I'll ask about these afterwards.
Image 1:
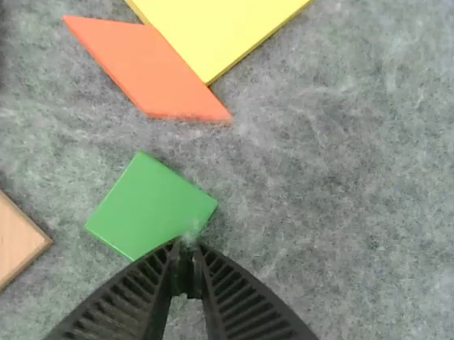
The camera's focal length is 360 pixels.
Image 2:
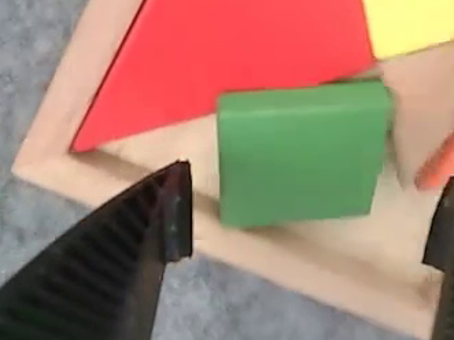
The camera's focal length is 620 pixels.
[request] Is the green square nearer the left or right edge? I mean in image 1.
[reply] left
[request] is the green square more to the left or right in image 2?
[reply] right
